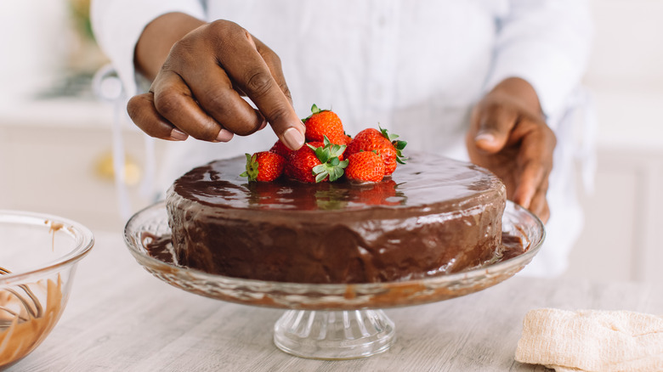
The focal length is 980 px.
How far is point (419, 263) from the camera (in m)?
0.665
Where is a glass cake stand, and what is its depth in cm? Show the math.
Position in the image: (331, 303)
Endpoints: (131, 252), (529, 262)
Size in the image = sqrt((529 - 131)**2 + (262 - 252)**2) = 398 px
True size ~ 26.1 cm
Distance = focal length * true size / size in the image = 980 * 26.1 / 398 = 64.3 cm
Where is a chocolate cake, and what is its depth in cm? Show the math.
Position in the image: (337, 222)
Endpoints: (172, 228), (501, 220)
Size in the image = sqrt((501 - 172)**2 + (228 - 220)**2) = 329 px
True size ~ 22.3 cm
Distance = focal length * true size / size in the image = 980 * 22.3 / 329 = 66.4 cm
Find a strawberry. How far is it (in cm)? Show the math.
Position in the image: (379, 146)
Endpoints: (353, 138), (405, 159)
Size in the image = sqrt((405 - 353)**2 + (159 - 138)**2) = 56 px
True size ~ 4.1 cm
Distance = focal length * true size / size in the image = 980 * 4.1 / 56 = 71.7 cm
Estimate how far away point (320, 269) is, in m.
0.648
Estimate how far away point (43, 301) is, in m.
0.653
